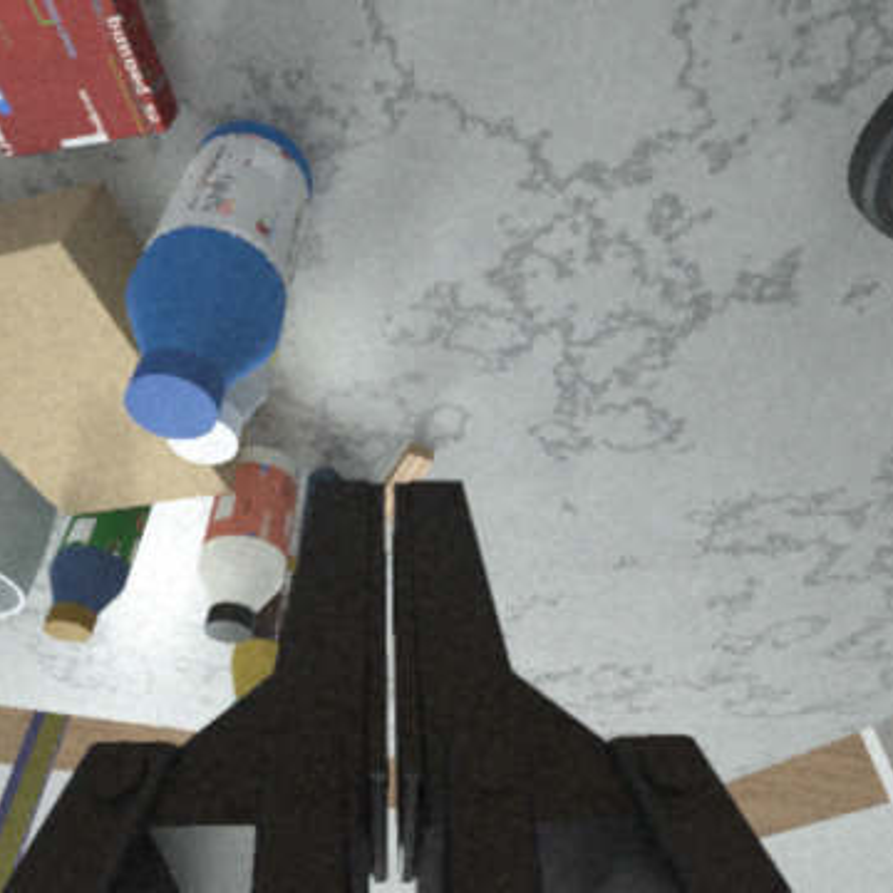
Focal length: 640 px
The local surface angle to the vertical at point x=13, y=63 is 90°.
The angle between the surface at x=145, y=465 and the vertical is 90°.
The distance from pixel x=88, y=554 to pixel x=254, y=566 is 117 mm.
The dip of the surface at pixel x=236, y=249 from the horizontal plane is 89°.
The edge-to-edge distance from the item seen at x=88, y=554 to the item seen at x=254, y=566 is 56 mm.
